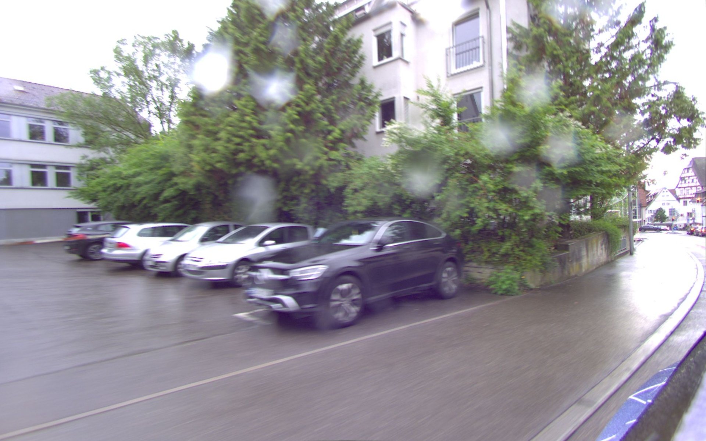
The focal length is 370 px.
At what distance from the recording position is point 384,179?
9244mm

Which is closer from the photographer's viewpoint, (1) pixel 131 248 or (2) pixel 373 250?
(2) pixel 373 250

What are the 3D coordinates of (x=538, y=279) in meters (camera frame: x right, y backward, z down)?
(4.18, -8.03, 1.34)

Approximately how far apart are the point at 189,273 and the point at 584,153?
28.6 feet

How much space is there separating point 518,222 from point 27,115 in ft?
111

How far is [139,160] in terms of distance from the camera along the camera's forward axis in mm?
19484

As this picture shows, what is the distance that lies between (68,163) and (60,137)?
3.50 metres

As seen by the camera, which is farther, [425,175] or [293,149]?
[293,149]

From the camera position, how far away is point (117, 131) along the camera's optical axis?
87.0 feet

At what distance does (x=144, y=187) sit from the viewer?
1656cm

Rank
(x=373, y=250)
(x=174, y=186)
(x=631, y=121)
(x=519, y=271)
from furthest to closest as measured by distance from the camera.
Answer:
(x=174, y=186)
(x=631, y=121)
(x=519, y=271)
(x=373, y=250)

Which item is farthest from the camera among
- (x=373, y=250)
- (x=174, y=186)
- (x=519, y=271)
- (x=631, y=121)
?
(x=174, y=186)

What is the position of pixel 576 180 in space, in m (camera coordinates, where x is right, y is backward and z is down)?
(5.26, -8.41, -0.78)

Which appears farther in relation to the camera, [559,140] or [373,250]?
[559,140]

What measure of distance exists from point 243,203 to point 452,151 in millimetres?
8489

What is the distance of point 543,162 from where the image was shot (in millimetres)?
7759

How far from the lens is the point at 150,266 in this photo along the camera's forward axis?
34.6 ft

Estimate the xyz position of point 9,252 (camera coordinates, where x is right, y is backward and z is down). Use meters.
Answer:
(-17.89, -19.25, 1.84)

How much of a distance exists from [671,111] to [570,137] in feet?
12.9

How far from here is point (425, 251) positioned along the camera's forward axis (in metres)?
6.54

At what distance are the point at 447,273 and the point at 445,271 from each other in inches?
3.0

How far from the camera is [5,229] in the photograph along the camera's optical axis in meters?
25.8

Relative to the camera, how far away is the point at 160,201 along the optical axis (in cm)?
1690
